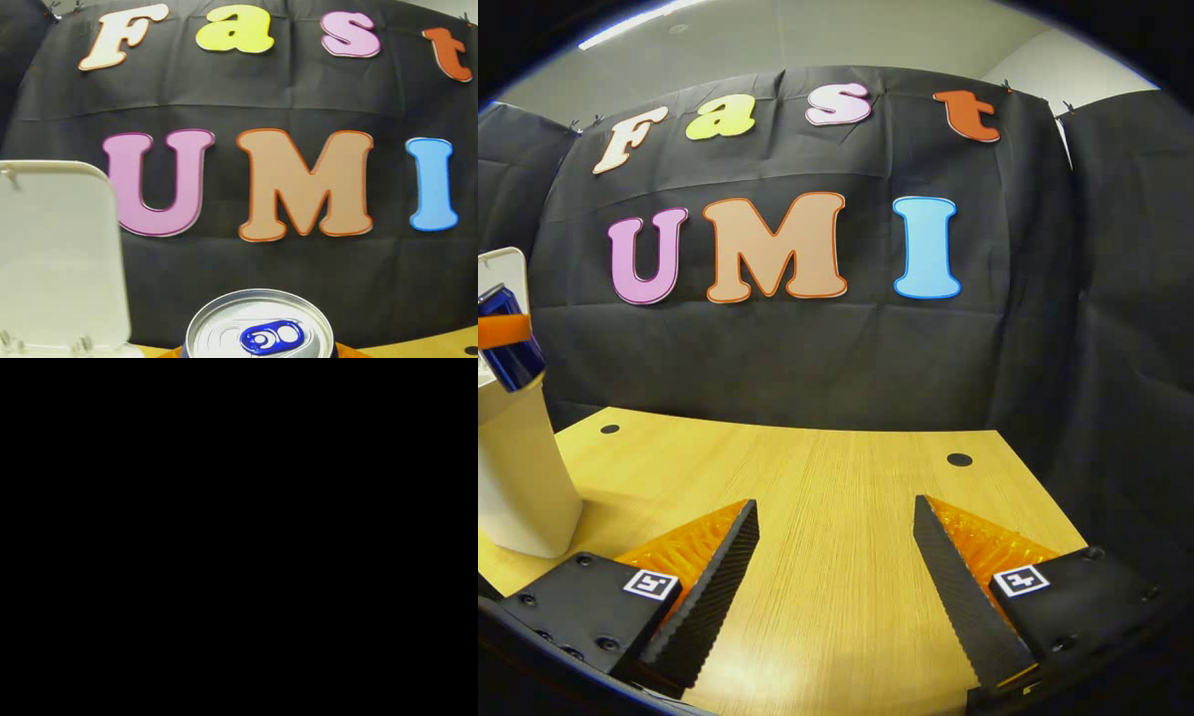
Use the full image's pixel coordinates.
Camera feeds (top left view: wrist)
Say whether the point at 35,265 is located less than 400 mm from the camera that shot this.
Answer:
Yes.
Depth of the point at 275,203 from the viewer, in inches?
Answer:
Estimated at 27.5 in.
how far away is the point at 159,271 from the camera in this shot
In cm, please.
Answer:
Depth: 69.3 cm.
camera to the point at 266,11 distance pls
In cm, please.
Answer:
Maybe 77.3 cm.
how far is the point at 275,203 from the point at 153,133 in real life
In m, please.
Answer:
0.385 m
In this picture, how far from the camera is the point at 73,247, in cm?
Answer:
21.7 cm.
